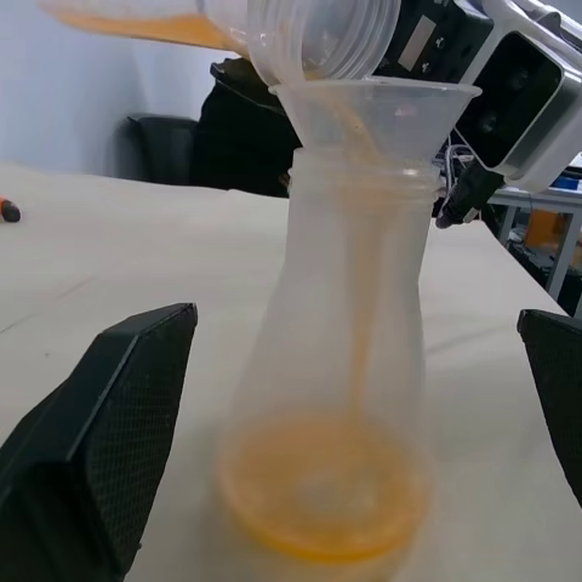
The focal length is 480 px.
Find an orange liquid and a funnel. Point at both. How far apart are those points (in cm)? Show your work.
Orange liquid: pixel (298, 508), depth ≈ 17.8 cm
Funnel: pixel (375, 120), depth ≈ 12.1 cm
Difference across the image ≈ 12.6 cm
Depth difference = 17.8 − 12.1 = 5.7 cm
Total distance = √(difference across the image² + depth difference²) = √(12.6² + 5.7²) = 13.8 cm
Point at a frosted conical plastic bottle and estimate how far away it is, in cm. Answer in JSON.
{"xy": [331, 47], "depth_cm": 15.1}
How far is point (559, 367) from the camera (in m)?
0.086
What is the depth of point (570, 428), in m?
0.081
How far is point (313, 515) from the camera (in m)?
0.176
